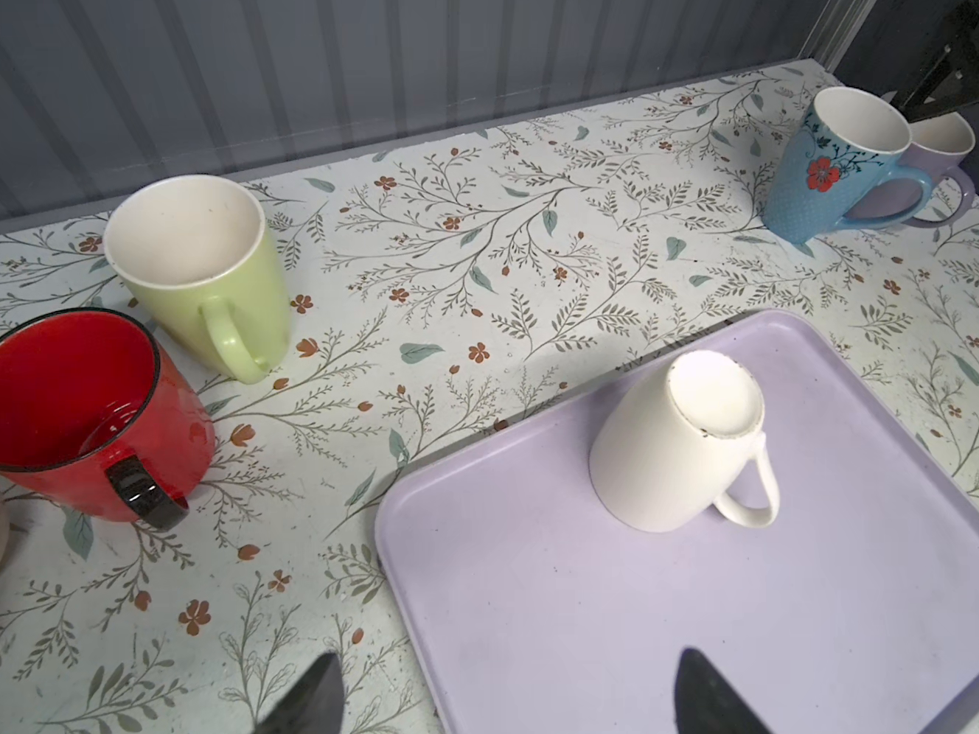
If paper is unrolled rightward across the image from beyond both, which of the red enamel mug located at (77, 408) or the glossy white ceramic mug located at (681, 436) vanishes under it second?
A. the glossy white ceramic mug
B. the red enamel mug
A
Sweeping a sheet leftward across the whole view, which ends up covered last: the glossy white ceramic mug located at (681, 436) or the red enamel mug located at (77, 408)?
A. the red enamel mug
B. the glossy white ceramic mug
A
